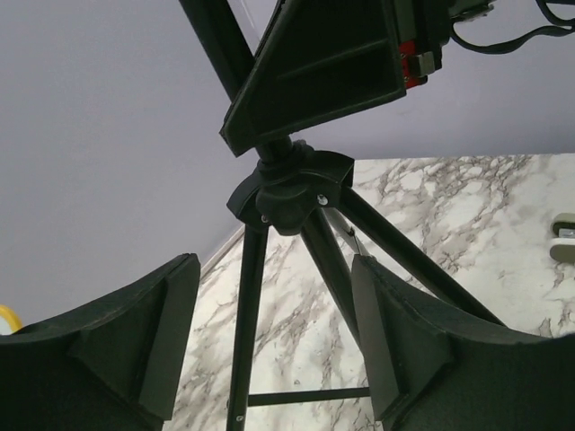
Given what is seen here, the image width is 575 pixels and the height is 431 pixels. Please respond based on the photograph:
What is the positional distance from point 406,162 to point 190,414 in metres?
0.539

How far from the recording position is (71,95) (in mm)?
478

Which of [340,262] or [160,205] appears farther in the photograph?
[160,205]

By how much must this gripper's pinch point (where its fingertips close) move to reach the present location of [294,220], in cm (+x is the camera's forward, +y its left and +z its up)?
(1.0, -0.8, 1.9)

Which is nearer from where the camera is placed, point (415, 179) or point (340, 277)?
point (340, 277)

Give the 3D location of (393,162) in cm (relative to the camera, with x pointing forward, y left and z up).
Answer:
(67.6, -19.9, 11.0)

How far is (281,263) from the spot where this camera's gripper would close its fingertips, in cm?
43.0

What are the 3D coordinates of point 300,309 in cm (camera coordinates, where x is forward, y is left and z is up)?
(48.0, -1.4, -12.2)

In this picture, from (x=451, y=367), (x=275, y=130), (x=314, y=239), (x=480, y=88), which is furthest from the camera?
(x=480, y=88)

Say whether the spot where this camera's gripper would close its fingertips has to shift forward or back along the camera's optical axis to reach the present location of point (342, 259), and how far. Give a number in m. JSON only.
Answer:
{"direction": "forward", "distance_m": 0.070}

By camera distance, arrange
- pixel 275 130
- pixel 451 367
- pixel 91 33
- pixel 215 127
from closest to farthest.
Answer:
1. pixel 451 367
2. pixel 275 130
3. pixel 91 33
4. pixel 215 127

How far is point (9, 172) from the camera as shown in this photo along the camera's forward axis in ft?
1.428

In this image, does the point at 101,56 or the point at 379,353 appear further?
the point at 101,56

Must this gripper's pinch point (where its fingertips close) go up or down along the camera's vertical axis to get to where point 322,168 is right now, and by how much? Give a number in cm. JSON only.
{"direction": "up", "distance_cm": 4.4}

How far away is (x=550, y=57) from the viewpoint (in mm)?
469

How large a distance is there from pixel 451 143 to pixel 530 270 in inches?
12.27

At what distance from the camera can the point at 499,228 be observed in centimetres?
44.9

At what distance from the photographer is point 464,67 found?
1.770 ft

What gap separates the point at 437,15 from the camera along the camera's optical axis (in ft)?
0.463

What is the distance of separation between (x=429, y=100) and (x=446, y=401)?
2.079ft

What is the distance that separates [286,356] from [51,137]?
0.420 m

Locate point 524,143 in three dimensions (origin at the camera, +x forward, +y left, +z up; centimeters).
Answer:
(55.6, -37.3, 12.2)

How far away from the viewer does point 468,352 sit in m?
0.052

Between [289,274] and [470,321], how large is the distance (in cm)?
47.6

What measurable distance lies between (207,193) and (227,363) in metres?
0.325

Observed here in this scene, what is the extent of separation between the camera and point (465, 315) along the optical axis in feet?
0.275

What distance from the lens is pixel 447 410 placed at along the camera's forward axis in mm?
63
